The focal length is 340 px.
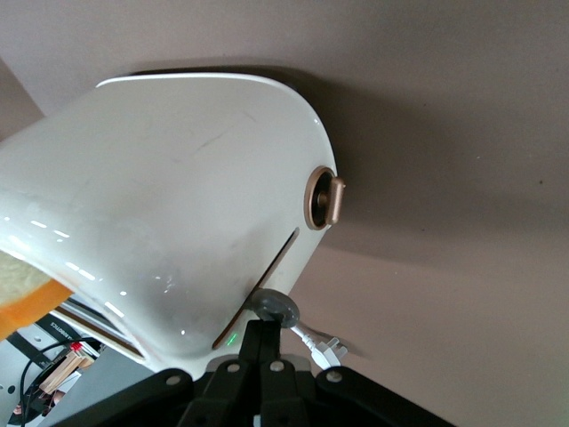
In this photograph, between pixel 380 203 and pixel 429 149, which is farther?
pixel 380 203

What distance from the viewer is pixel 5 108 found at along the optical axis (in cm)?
44.1

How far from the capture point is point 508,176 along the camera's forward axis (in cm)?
19.2

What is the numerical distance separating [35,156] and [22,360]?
75.4cm

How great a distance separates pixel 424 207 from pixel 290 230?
10.3 cm

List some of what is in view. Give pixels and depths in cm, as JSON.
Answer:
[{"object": "toaster", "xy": [169, 214], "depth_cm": 14.0}, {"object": "bronze round dial", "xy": [322, 198], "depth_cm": 21.0}]

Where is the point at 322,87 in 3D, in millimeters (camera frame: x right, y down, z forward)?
(21, -78, 210)

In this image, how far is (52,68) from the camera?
33.2 centimetres

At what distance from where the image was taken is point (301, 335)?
1.445 feet

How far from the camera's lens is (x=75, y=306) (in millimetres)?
235

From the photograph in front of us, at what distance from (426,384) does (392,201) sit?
27.5cm

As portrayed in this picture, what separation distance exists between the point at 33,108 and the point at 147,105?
309 millimetres

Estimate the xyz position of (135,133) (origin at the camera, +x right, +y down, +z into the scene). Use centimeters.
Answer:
(-7.9, -4.2, 17.7)

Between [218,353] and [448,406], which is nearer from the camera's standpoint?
[218,353]

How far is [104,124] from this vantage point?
0.194 metres

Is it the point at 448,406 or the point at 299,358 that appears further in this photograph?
the point at 448,406

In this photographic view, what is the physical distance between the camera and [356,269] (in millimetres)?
315

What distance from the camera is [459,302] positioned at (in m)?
0.279
